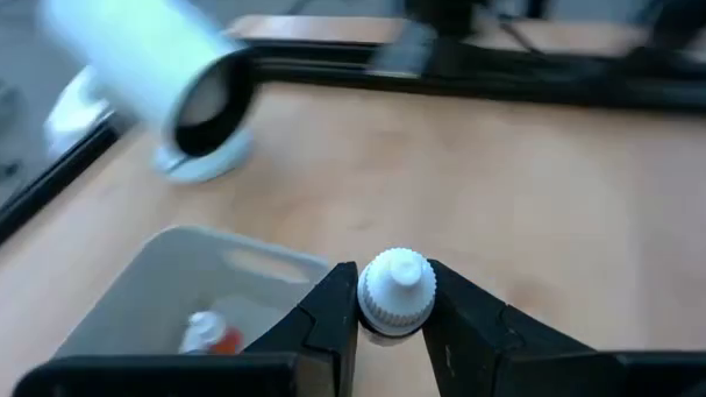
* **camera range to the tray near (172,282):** 24.3 centimetres
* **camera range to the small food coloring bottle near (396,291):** 7.3 centimetres
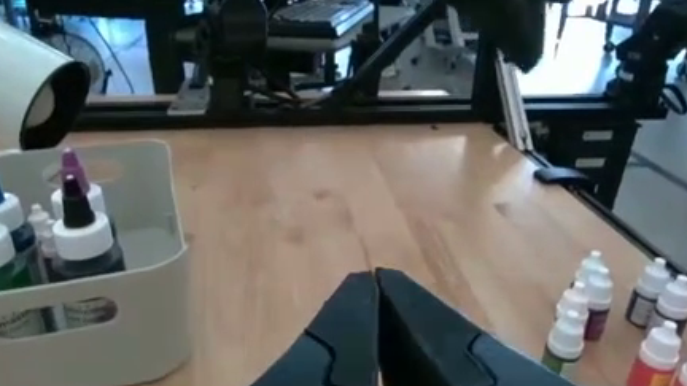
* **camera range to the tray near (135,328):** 27.0 centimetres
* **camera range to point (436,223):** 48.1 centimetres
